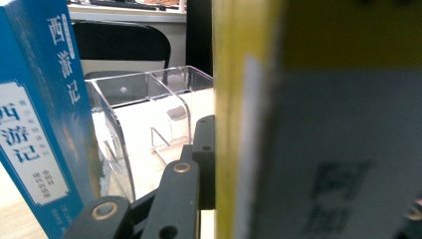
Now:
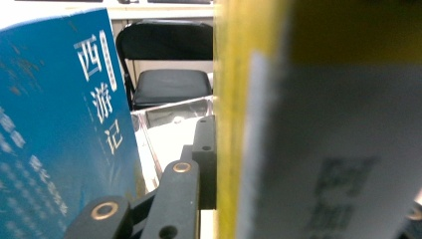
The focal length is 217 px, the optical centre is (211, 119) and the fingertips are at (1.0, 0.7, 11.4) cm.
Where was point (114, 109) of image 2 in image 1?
[74, 71]
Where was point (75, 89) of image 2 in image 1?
[47, 47]
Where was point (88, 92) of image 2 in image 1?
[55, 52]
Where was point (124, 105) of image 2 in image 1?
[80, 72]
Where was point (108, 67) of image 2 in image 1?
[68, 40]
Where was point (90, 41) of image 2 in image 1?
[56, 18]
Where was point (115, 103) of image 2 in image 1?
[74, 67]
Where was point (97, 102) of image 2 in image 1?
[61, 61]
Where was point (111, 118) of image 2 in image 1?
[71, 77]
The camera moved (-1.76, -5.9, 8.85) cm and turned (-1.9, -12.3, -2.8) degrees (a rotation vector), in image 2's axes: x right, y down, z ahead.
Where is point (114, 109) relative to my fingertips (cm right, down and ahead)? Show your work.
Same point in image 1: (74, 71)
Lens distortion: small
Corrected for the turn = (74, 71) rotated by (1.9, 12.3, 2.8) degrees = (134, 64)
Parallax in y = 64 − 109 = -45 px
Pixels from centre = 64 − 119 = -55 px
Depth = (focal length × move down − pixels from centre × move ahead) / parallax = (217 × (-5.9) − (-55) × 8.85) / (-45) = (-1280.3 − (-486.75)) / (-45) = -793.55 / (-45) = 17.6 cm
Right of the camera = (x − centre x) × depth / focal length = (114 − 211) × 17.6 / 217 = -7.9 cm
Down from the camera = (y − centre y) × depth / focal length = (109 − 119) × 17.6 / 217 = -0.8 cm
Offset = (right, down, depth) − fingertips = (-7.9, -0.8, 17.6) − (1.0, 0.7, 11.4) = (-8.9, -1.5, 6.2) cm
Is that point where the fingertips would close? no
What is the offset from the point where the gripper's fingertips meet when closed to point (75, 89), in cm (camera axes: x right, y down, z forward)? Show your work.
Same point in image 1: (47, 47)
Lens distortion: small
Corrected for the turn = (47, 47) rotated by (1.9, 12.3, 2.8) degrees = (113, 42)
Parallax in y = 42 − 89 = -47 px
Pixels from centre = 42 − 119 = -77 px
Depth = (focal length × move down − pixels from centre × move ahead) / parallax = (217 × (-5.9) − (-77) × 8.85) / (-47) = (-1280.3 − (-681.45)) / (-47) = -598.85 / (-47) = 12.7 cm
Right of the camera = (x − centre x) × depth / focal length = (75 − 211) × 12.7 / 217 = -8.0 cm
Down from the camera = (y − centre y) × depth / focal length = (89 − 119) × 12.7 / 217 = -1.8 cm
Offset = (right, down, depth) − fingertips = (-8.0, -1.8, 12.7) − (1.0, 0.7, 11.4) = (-9.0, -2.5, 1.3) cm
Is that point where the fingertips would close? no
